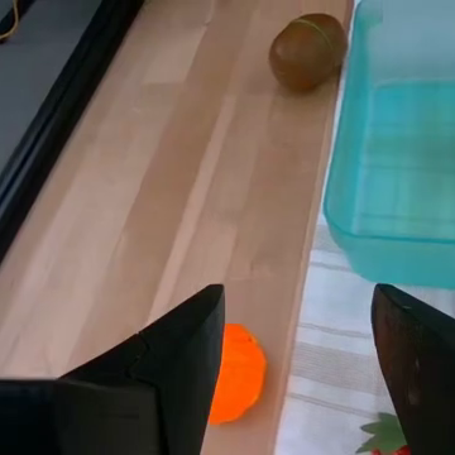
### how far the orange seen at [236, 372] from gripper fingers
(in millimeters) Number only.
109

